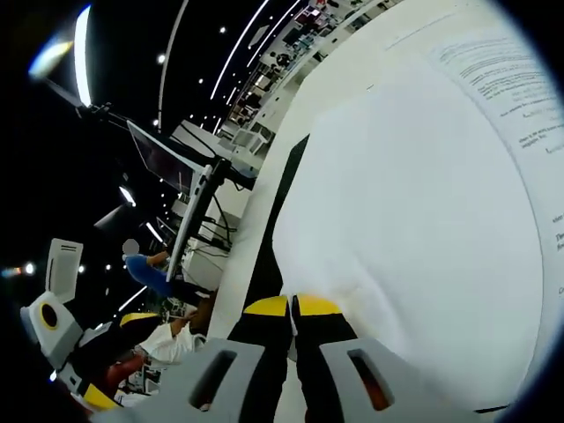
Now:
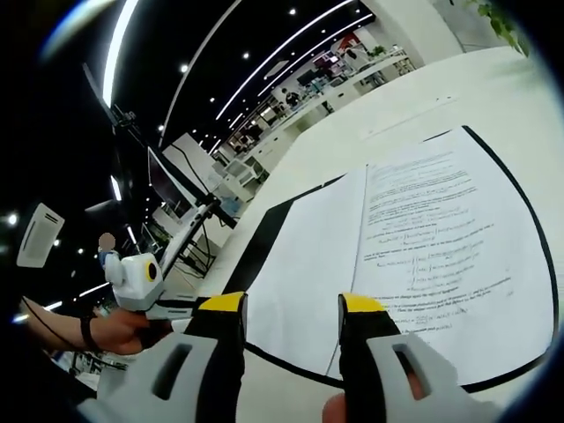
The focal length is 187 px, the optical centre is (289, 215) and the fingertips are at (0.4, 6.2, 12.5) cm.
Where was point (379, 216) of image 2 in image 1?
[494, 87]
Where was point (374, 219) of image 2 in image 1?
[491, 91]
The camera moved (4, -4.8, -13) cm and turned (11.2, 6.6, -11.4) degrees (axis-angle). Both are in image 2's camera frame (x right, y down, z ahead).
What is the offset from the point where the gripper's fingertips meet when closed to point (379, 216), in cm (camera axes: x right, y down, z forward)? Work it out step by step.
Match in image 1: (494, 87)
Lens distortion: too large to triangulate
Depth by eye ≈ 19.8 cm
Right of the camera ≈ 10.4 cm
Down from the camera ≈ 0.1 cm
Offset = (right, down, depth) − fingertips = (10.4, 0.1, 19.8) − (0.4, 6.2, 12.5) = (10.0, -6.1, 7.3) cm
Between the fingers? no
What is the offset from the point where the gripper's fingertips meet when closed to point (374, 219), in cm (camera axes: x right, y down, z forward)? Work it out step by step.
Match in image 1: (491, 91)
Lens distortion: too large to triangulate
Depth by eye ≈ 19.9 cm
Right of the camera ≈ 9.9 cm
Down from the camera ≈ 0.5 cm
Offset = (right, down, depth) − fingertips = (9.9, 0.5, 19.9) − (0.4, 6.2, 12.5) = (9.5, -5.7, 7.4) cm
Between the fingers? no
